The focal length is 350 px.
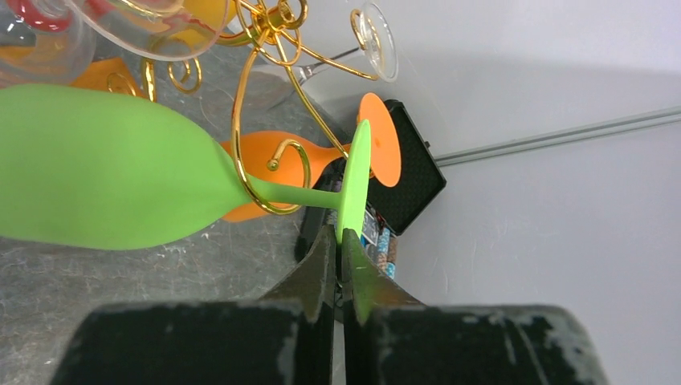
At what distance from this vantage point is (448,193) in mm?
1010

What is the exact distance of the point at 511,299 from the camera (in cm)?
82.1

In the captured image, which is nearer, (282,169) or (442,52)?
(282,169)

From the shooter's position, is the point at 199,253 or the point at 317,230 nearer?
the point at 199,253

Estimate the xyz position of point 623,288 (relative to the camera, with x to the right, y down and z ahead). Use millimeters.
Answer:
(579, 198, 716)

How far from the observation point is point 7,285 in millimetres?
326

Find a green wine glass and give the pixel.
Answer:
(104,173)

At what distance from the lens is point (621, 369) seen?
26.46 inches

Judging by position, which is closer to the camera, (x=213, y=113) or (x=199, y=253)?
(x=199, y=253)

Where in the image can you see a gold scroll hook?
(307, 167)

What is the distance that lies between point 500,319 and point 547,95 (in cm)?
88.8

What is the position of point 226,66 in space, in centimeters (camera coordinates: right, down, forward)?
(-20.8, -22.0, 59.9)

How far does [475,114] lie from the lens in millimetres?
848

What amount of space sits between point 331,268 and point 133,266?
0.41 meters

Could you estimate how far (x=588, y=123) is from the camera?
84.6cm

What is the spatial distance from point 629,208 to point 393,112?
1.855 feet

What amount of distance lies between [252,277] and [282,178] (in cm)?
34.3

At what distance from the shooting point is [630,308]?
2.293 feet

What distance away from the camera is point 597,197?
803 mm
